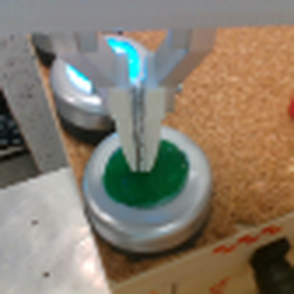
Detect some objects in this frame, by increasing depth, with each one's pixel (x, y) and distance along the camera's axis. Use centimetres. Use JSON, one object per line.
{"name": "silver round push light", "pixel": [148, 229], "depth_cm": 17.2}
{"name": "silver round push light", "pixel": [75, 96], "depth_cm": 21.4}
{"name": "black plastic part", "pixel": [92, 138], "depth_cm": 23.3}
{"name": "black plastic part", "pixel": [274, 274], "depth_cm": 25.0}

